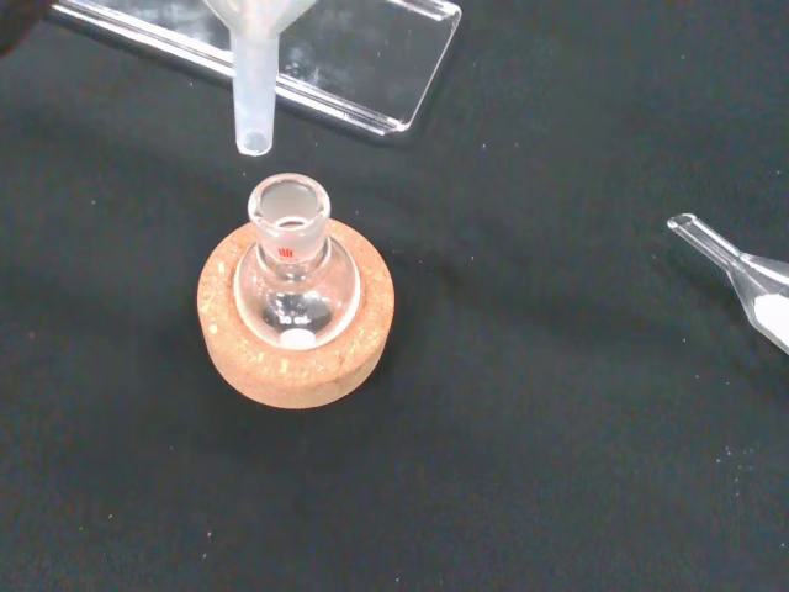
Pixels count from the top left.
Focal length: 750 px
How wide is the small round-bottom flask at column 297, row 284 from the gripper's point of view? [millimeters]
Maybe 43 millimeters.
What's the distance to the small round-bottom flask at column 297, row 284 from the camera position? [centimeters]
Maybe 27.6 centimeters.
